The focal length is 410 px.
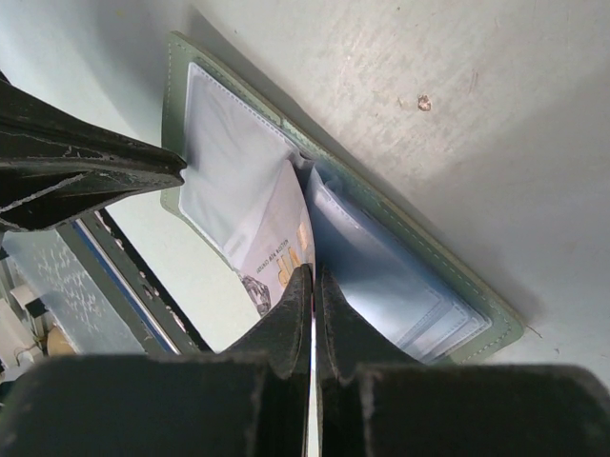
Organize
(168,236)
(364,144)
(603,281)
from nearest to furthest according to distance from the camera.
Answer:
1. (603,281)
2. (364,144)
3. (168,236)

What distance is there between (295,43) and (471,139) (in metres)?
0.063

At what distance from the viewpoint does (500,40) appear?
91 millimetres

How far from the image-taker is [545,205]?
10.1 centimetres

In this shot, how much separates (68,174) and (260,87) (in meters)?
0.092

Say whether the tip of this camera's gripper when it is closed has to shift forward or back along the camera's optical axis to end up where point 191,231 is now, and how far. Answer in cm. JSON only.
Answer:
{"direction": "forward", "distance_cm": 8.8}

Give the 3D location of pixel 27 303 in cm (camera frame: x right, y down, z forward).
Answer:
(-47.7, 12.9, 71.6)

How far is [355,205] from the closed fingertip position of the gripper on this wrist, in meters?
0.031

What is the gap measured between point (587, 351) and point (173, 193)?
0.191 m

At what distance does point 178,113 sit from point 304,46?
0.246 ft

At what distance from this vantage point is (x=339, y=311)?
99 mm

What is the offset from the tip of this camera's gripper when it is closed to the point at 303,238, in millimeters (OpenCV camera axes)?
(-4, -13, 3)

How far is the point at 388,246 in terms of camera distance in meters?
0.130

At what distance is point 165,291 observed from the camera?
0.311m

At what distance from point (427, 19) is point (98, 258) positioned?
1.161 ft

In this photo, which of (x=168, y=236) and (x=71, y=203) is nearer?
(x=71, y=203)

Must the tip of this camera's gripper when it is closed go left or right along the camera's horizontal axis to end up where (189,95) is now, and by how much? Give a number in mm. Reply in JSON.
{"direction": "left", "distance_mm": 51}

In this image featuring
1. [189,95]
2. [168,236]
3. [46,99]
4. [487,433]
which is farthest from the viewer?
[46,99]

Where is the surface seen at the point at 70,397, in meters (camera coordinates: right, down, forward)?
(-0.018, 0.013, 0.032)

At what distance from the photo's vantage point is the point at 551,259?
0.347 feet

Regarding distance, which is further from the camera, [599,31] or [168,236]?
[168,236]

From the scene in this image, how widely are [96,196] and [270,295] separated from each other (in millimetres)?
94

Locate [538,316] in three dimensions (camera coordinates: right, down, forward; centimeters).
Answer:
(6.7, 2.5, 11.6)

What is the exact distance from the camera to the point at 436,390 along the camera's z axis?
0.102 feet

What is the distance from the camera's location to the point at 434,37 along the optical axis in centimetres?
10.1

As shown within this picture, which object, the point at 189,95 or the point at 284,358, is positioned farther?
the point at 189,95

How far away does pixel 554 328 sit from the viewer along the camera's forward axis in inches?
4.49
